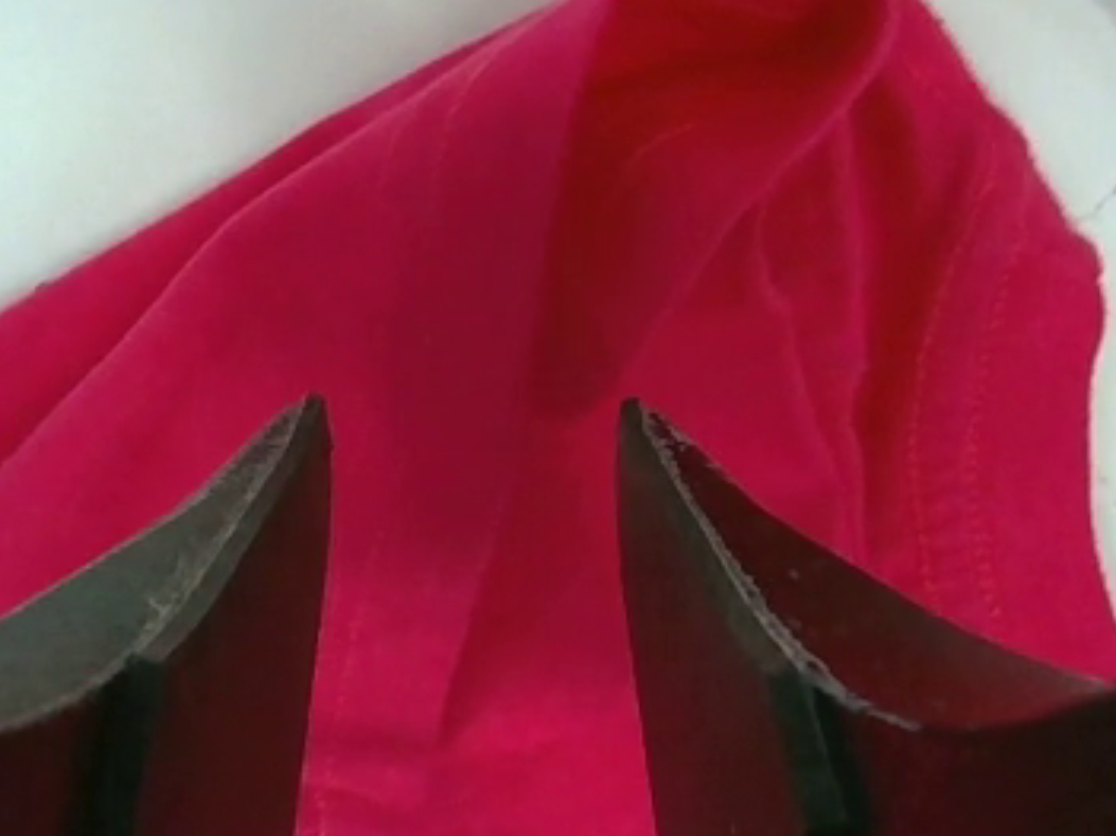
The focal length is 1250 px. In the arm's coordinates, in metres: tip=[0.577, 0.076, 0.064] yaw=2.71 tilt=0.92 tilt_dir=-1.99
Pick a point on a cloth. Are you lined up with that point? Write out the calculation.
Cloth: at (723, 189)
Going straight down, the gripper lands at: (476, 423)
Error right in the picture ≈ 0.033 m
Error up in the picture ≈ 0.031 m
Picture right, in the arm's axes = (cos(yaw), sin(yaw)) = (cos(2.71), sin(2.71)) = (-0.908, 0.418)
Picture up, in the arm's axes = (-sin(yaw), cos(yaw)) = (-0.418, -0.908)
Move = error right · picture right + error up · picture up = 0.033 · (-0.908, 0.418) + 0.031 · (-0.418, -0.908) = (-0.043, -0.014) m
Goal = tip + move = (0.577, 0.076) + (-0.043, -0.014) = (0.534, 0.062) m
Distance to move = √((-0.043)² + (-0.014)²) = 0.045 m
Lined up (within 0.02 m)? 0.045 ≥ 0.02, so no
